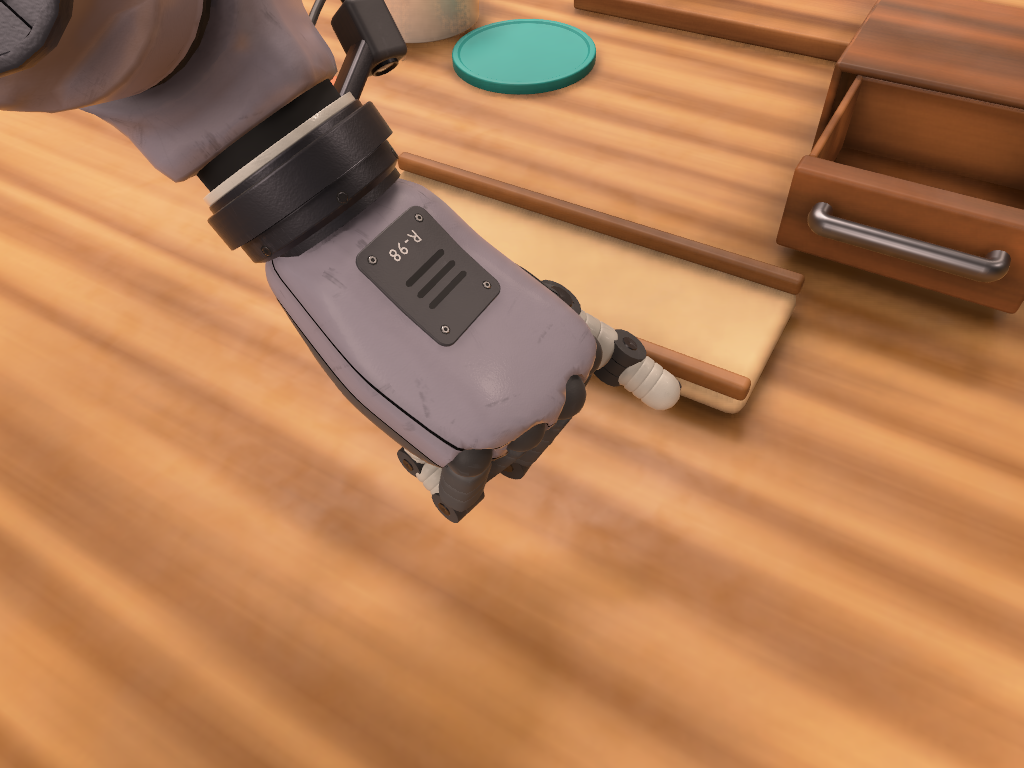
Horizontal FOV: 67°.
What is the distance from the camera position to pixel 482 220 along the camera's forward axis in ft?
1.633

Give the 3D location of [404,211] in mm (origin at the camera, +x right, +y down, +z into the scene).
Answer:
(-35, -56, 252)

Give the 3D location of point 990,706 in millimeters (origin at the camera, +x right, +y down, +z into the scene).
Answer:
(186, 125, 302)

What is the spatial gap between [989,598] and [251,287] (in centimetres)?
42.5

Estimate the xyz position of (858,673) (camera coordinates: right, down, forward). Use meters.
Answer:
(0.139, 0.116, 0.312)

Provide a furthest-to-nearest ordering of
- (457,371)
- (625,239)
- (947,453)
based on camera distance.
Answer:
(625,239)
(947,453)
(457,371)

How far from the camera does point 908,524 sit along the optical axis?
0.356 metres

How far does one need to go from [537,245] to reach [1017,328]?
0.277 meters

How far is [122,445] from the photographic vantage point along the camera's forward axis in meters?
0.404

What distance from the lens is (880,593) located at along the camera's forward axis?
334 millimetres

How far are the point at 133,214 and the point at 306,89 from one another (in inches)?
14.91

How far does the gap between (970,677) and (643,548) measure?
13.7cm

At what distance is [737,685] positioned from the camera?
12.22 inches

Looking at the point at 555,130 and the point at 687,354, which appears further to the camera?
the point at 555,130

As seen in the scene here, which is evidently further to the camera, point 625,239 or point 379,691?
point 625,239

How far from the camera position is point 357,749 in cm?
29.9

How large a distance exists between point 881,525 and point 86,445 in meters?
0.396

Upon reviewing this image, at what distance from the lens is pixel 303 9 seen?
0.249m

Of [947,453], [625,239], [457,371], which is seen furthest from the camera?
[625,239]

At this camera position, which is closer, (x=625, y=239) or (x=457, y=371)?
(x=457, y=371)

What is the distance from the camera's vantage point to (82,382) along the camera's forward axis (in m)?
0.435

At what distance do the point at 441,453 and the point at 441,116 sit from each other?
17.42 inches

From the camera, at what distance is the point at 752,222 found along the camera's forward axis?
0.511 meters
